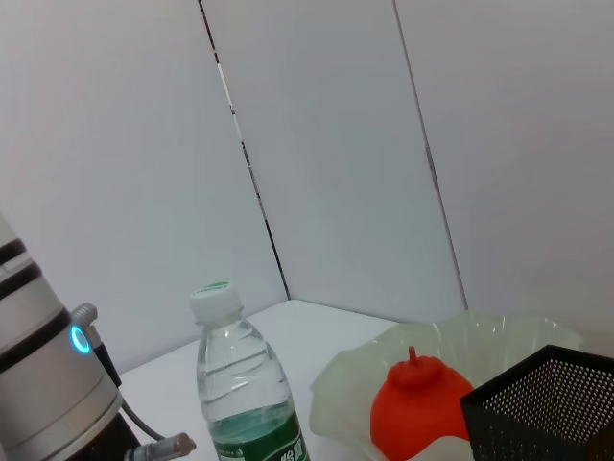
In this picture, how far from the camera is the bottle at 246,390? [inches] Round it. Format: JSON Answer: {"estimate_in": 15}
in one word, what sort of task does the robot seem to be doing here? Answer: tidying
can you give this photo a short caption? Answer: tabletop items beside a robot arm
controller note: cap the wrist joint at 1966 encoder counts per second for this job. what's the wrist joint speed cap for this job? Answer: 1966 encoder counts per second
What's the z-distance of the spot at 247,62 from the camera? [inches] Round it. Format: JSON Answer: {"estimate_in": 32}
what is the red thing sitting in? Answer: a pale wavy-edged bowl
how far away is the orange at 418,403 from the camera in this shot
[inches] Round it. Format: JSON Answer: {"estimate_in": 16}
